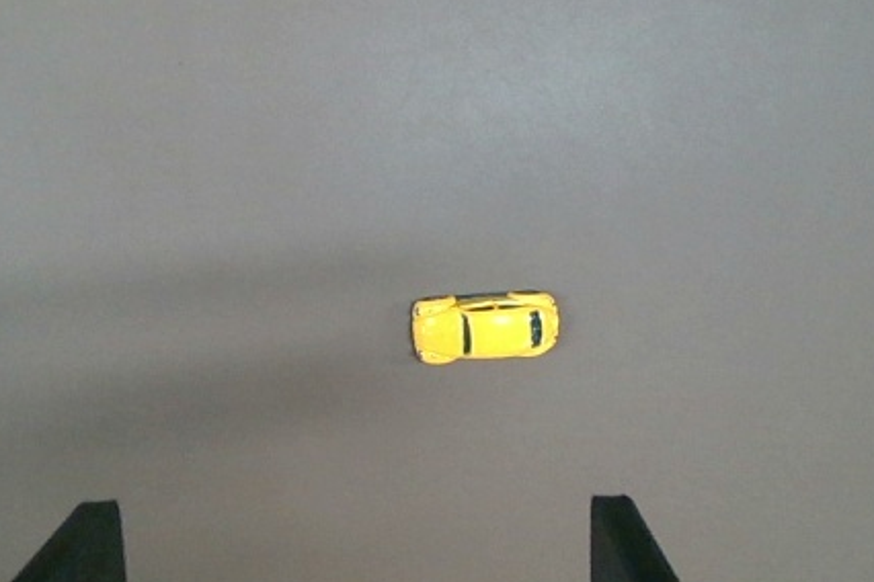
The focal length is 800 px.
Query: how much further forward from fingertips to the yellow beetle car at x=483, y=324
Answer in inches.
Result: 15.6 inches
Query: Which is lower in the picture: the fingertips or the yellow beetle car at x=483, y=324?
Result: The fingertips
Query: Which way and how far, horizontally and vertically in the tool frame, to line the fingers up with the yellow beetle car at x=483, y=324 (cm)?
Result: Right by 6.4 centimetres, then down by 6.1 centimetres
